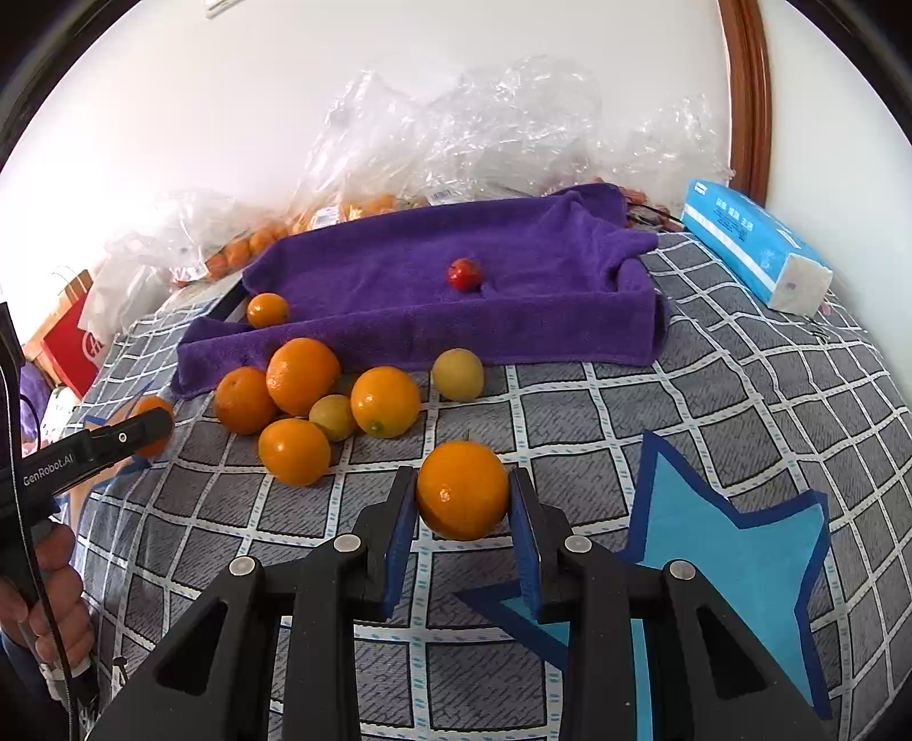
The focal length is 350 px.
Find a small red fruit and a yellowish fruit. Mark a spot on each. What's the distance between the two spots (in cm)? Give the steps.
Small red fruit: at (463, 273), depth ≈ 23.7 cm
Yellowish fruit: at (457, 374), depth ≈ 16.9 cm
Offset in the image plane ≈ 7.4 cm
Depth offset = 23.7 - 16.9 = 6.8 cm
Straight-line distance = sqrt(offset in the image plane^2 + depth offset^2) = sqrt(7.4^2 + 6.8^2) = 10.0 cm
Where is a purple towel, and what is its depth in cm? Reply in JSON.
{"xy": [542, 281], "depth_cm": 24.7}
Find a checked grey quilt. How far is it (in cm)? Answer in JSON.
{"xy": [748, 436], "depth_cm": 12.7}
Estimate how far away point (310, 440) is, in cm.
14.4
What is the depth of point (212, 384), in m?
0.21
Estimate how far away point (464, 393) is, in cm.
17.2
